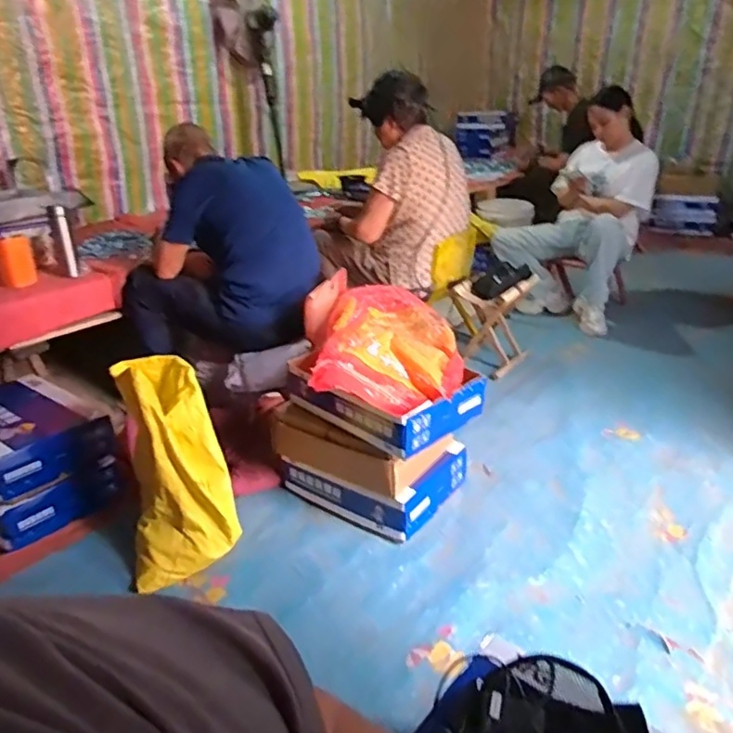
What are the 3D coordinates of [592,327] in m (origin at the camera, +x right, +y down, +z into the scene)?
(0.903, -0.158, 2.376)

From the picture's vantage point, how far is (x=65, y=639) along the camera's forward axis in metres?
0.207

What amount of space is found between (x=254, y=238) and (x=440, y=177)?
0.712 meters

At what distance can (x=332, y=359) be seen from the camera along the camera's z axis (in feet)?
4.201

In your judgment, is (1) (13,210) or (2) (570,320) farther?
(2) (570,320)

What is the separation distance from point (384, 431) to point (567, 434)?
30.14 inches

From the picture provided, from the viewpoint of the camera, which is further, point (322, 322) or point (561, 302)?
point (561, 302)

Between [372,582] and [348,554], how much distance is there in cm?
10.7

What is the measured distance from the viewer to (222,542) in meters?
1.341

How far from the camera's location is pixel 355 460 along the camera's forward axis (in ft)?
4.907

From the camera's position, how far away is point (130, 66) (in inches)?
95.15

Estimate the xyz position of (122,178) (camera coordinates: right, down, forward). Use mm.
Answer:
(-1078, -828, 2619)

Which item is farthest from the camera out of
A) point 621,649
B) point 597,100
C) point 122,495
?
point 597,100

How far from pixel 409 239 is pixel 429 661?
1.405m

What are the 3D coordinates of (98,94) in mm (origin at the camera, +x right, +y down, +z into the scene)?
(-1074, -1093, 2384)

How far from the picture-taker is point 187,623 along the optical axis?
1.015 ft

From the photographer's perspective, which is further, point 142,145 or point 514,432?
point 142,145

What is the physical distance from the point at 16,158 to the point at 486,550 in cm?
210.8

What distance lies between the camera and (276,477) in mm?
1552

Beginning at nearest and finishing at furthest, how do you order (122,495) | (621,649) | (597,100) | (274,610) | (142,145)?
(621,649), (274,610), (122,495), (597,100), (142,145)

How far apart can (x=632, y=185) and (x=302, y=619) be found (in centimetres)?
218.9

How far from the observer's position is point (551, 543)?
1.385 metres

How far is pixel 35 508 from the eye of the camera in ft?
4.665
